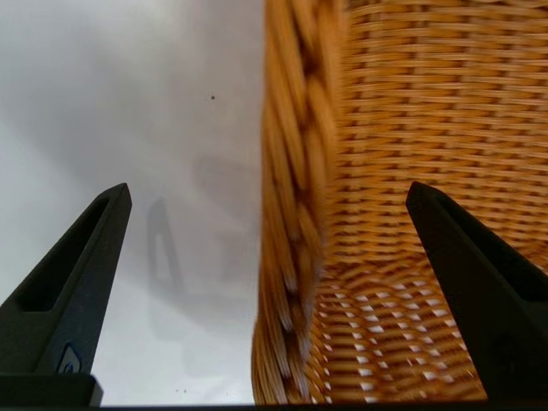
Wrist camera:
does the spot at pixel x=251, y=216 exceed 28cm in distance from the camera
no
need distance the spot at pixel x=523, y=162 to the orange-tan rectangular wicker basket at x=378, y=142
[centimetres] No need to be exact.
approx 7cm
Quick one: depth of the spot at pixel x=421, y=105 in centimetres? No need to be exact.
Roughly 17cm from the viewpoint.
